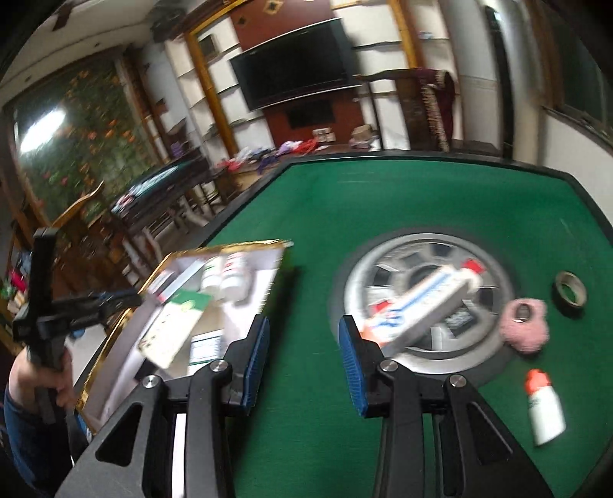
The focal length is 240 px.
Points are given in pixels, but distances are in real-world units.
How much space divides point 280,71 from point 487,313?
2408 millimetres

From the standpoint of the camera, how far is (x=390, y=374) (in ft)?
0.231

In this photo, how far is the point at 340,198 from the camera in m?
0.422

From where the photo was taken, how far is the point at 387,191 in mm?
398

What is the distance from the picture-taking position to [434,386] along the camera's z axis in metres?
0.066

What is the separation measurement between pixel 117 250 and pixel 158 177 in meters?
0.738

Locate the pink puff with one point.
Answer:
(524, 325)

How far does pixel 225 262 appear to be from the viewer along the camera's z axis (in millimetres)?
303

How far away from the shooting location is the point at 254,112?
221.8cm

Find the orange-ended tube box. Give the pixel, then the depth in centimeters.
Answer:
[421, 306], 19.1 centimeters

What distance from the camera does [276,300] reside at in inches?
10.37

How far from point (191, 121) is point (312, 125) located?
5.619 feet

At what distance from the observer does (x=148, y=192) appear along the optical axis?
132.0cm

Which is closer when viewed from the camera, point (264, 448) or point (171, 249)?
point (264, 448)

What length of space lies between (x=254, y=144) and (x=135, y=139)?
166.2cm

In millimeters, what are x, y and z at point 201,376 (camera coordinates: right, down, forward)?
(-37, 42, 72)

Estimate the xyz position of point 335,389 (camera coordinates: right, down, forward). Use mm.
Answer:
(27, 110, 180)

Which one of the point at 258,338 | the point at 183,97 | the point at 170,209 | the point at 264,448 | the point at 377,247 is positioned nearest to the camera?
the point at 258,338

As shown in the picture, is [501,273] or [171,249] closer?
[501,273]
